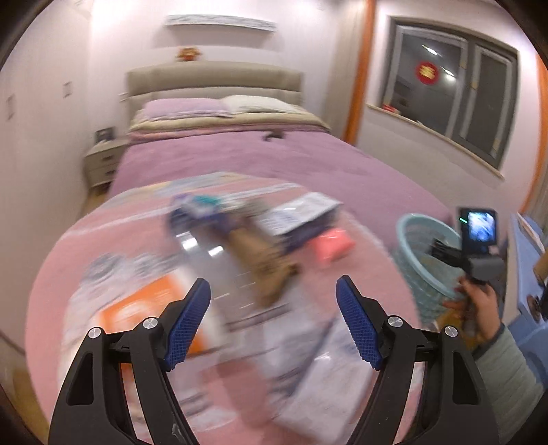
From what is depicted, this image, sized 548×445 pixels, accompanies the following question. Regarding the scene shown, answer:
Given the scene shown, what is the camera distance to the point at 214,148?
111.6 cm

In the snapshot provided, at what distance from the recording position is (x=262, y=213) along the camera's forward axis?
0.903 feet

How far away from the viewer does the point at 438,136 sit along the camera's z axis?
1.330m

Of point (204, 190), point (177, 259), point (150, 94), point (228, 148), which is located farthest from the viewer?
point (150, 94)

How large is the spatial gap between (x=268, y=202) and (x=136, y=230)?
0.721 feet

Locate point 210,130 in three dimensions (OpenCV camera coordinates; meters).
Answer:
(-0.456, -0.689, 1.347)

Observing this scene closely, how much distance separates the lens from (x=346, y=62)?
1.792 metres

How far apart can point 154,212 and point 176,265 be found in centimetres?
12.0

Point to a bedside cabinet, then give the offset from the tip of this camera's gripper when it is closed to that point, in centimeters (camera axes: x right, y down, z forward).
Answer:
(103, 161), offset (-154.1, -62.3, 123.5)

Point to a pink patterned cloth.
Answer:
[86, 246]

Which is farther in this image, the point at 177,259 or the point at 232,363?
the point at 177,259

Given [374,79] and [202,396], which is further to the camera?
[374,79]

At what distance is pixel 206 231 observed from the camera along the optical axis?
0.221 m

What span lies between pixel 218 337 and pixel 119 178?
3.145 feet

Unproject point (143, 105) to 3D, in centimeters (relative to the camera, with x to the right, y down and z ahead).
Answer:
(-116.6, -107.8, 138.5)

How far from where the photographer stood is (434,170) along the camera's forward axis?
1.479 meters

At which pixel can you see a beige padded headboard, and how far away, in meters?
(212,79), 1.591 meters

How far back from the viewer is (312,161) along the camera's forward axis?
1.112 m

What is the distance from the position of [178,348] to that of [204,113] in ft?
5.335

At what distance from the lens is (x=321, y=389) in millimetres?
150
